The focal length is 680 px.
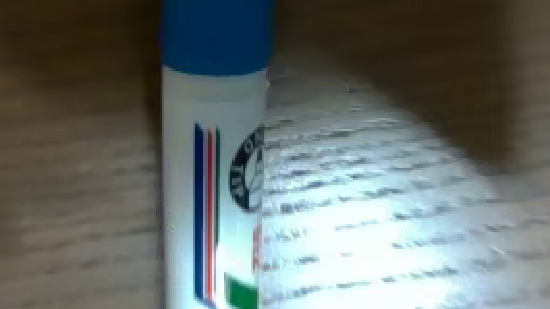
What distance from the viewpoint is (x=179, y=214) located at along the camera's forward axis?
0.102m

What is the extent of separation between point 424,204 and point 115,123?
54mm

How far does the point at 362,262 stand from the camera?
121 millimetres

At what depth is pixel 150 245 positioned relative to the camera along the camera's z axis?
0.116 m

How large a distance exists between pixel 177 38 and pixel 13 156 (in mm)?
37

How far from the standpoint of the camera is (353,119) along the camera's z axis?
0.110m

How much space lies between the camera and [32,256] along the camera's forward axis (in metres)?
0.115

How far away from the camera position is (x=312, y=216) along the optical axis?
4.59 inches

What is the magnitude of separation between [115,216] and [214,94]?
34 millimetres

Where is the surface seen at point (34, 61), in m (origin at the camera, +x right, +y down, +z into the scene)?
(-0.036, -0.014, 0.102)

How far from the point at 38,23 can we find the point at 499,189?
0.080 meters

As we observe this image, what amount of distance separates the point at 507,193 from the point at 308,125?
38 mm

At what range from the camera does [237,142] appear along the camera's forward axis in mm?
96

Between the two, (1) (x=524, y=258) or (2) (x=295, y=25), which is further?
(1) (x=524, y=258)

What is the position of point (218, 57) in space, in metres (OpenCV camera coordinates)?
(-0.007, -0.013, 0.090)

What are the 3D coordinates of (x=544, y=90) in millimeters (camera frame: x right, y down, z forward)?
(45, -11, 110)

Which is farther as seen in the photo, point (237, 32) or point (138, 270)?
point (138, 270)

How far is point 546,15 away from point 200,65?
5.6cm

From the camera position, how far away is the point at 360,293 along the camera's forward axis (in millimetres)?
124

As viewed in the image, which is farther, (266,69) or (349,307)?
(349,307)

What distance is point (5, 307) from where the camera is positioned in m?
0.119
